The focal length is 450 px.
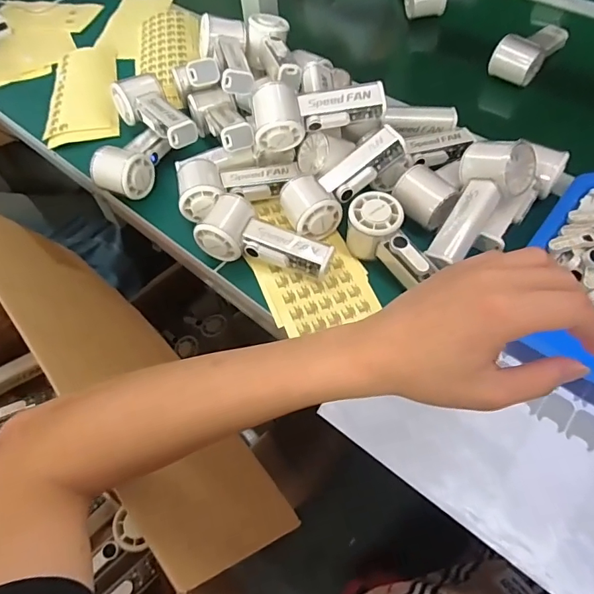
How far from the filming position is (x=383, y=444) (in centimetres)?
40.8

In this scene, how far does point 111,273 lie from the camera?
1.009 metres

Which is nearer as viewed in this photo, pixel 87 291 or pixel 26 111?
pixel 87 291

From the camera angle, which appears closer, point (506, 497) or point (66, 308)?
point (506, 497)

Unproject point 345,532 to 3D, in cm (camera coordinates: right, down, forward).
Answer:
(11.4, 55.6, 106.1)

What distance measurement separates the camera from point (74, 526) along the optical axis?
0.239 m

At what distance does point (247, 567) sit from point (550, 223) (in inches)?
34.88

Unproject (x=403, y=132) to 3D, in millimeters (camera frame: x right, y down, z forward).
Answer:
(141, -218, 593)

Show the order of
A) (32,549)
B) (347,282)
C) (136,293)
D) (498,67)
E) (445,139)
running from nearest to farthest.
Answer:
(32,549), (347,282), (445,139), (498,67), (136,293)

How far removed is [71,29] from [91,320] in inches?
26.99

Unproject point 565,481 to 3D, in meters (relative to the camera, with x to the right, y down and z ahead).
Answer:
(0.229, 0.157, 0.383)

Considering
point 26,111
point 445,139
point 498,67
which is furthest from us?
point 26,111

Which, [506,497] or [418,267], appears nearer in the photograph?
[506,497]

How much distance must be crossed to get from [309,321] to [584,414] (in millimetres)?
270

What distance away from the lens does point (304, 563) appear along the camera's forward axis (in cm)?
100.3

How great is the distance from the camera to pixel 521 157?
482 mm

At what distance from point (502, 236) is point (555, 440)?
217 millimetres

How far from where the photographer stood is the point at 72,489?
0.249 metres

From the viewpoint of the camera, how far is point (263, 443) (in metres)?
0.732

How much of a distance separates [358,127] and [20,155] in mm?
850

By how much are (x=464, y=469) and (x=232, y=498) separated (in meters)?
0.205

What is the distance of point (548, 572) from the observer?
35.3cm

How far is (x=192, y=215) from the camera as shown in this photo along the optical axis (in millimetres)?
542
